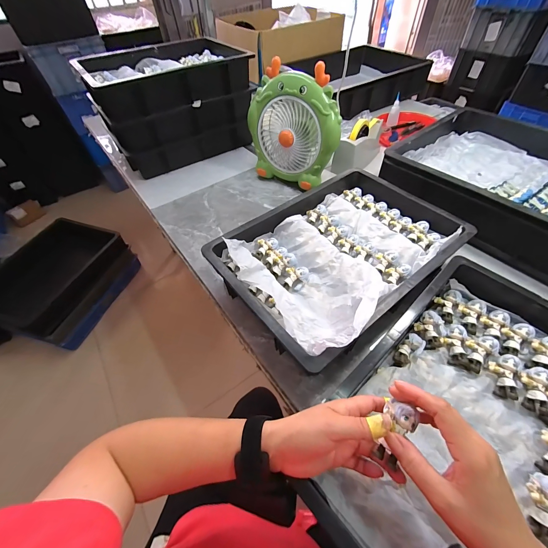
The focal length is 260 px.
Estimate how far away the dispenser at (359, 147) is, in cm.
80.7
